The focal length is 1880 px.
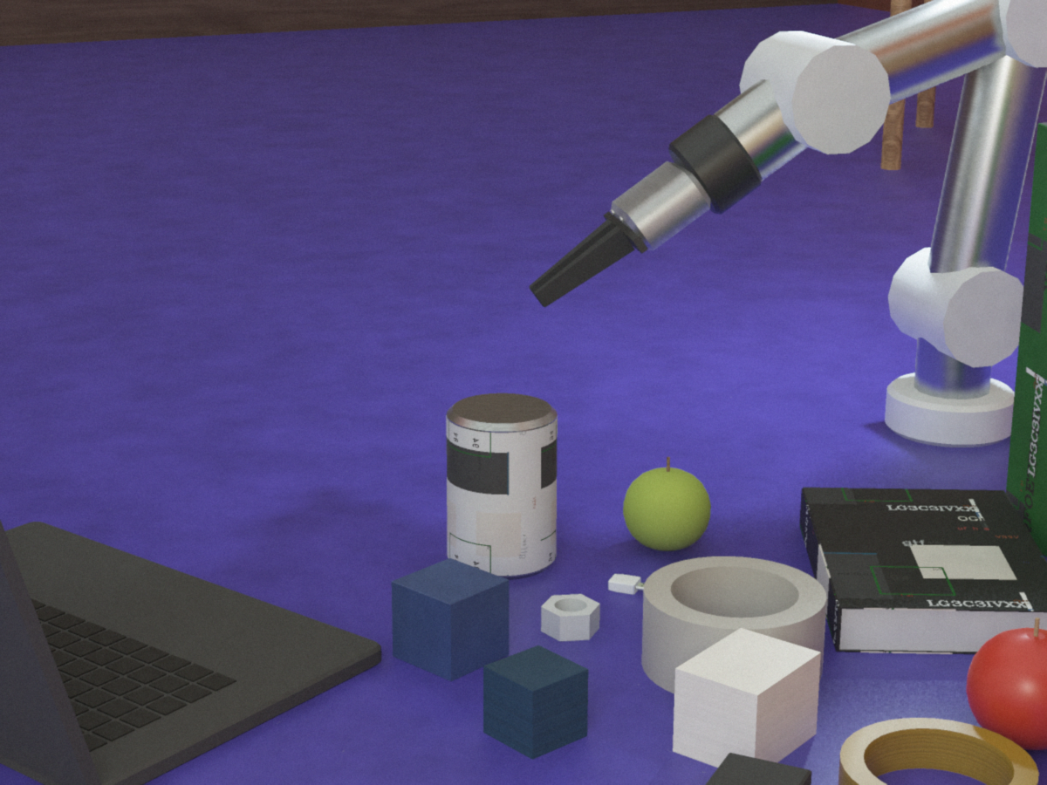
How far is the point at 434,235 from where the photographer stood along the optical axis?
2237 mm

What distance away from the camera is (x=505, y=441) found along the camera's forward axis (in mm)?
1217

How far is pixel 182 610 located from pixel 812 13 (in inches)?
145.75

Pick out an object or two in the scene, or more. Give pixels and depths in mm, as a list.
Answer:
- cube [535,701]: 1008 mm
- nut [570,617]: 1156 mm

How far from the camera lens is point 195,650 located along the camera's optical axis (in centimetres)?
111.8

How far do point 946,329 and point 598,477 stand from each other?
11.83 inches

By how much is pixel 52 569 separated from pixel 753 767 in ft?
1.73

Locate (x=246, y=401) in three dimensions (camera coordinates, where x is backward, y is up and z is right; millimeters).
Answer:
(-1619, -8, -239)

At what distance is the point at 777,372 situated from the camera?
1.71 m

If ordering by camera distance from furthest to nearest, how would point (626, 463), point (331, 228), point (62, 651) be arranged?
1. point (331, 228)
2. point (626, 463)
3. point (62, 651)

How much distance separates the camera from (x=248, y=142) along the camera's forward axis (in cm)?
283.8

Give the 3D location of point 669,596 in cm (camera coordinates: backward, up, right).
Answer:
(-110.8, -12.0, 8.6)

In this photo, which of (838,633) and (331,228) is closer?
(838,633)

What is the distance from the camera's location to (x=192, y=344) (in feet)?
5.86

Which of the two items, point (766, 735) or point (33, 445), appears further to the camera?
point (33, 445)

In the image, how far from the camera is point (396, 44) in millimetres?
3989

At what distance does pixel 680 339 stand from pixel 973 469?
41.6cm

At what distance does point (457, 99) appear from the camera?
3251 millimetres
